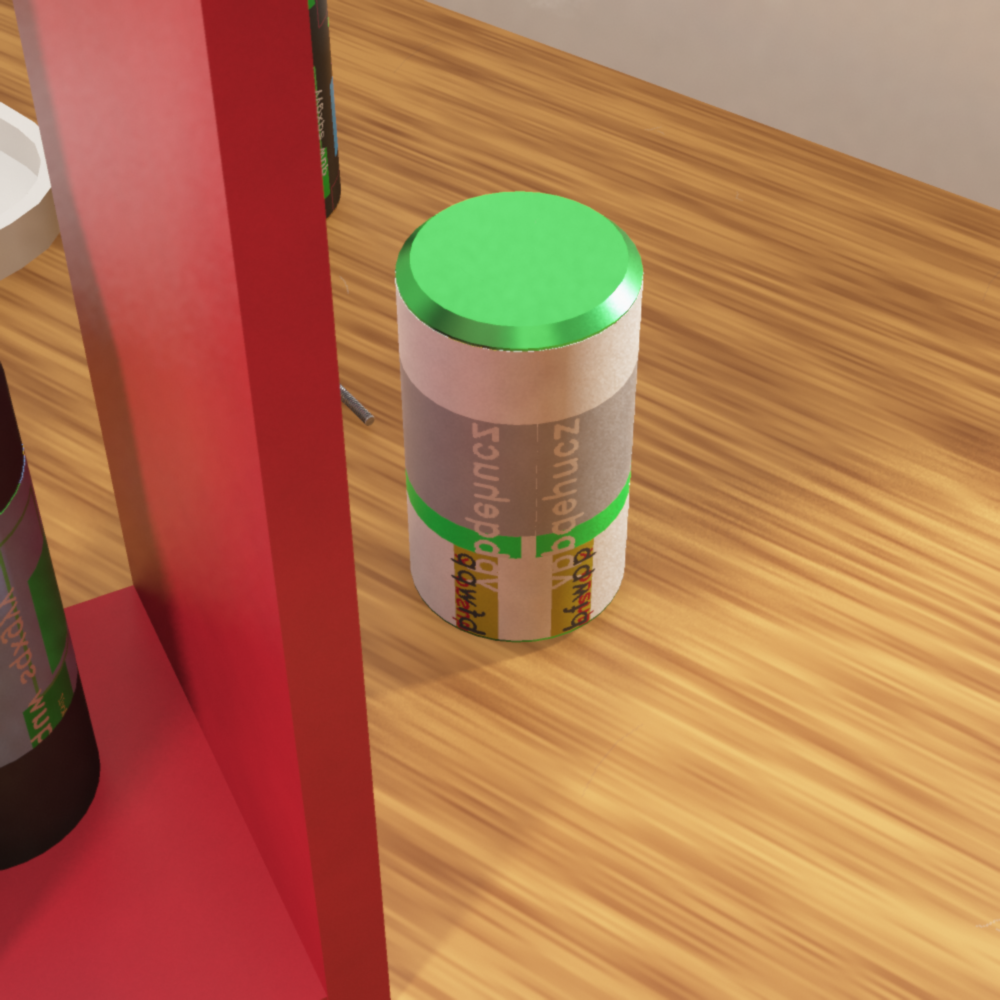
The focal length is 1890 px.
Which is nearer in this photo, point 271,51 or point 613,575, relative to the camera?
point 271,51

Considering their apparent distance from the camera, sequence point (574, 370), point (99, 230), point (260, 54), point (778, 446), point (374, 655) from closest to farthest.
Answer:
point (260, 54)
point (99, 230)
point (574, 370)
point (374, 655)
point (778, 446)

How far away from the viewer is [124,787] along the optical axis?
1.672 feet

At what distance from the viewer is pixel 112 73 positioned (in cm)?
34.7

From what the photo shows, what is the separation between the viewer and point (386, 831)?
519 millimetres

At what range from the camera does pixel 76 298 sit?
1.580ft

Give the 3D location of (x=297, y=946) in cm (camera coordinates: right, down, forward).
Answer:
(-5.1, 11.2, 47.5)

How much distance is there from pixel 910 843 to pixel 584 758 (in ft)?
0.303

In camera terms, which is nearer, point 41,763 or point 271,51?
point 271,51

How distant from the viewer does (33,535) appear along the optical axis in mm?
440

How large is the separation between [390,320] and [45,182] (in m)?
0.141

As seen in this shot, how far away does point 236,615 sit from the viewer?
1.345 feet

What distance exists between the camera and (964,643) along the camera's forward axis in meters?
0.566

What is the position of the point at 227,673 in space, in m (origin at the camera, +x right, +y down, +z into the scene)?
(-0.064, 0.041, 0.448)

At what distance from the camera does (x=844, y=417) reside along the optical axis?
0.637 meters

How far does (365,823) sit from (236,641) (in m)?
0.050

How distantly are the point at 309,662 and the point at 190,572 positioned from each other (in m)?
0.083
